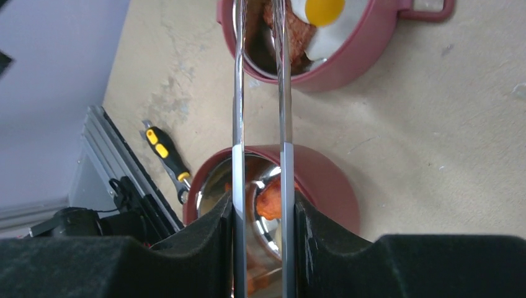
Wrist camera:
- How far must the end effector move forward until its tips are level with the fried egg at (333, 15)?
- 17.5 centimetres.
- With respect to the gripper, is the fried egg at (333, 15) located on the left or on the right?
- Right.
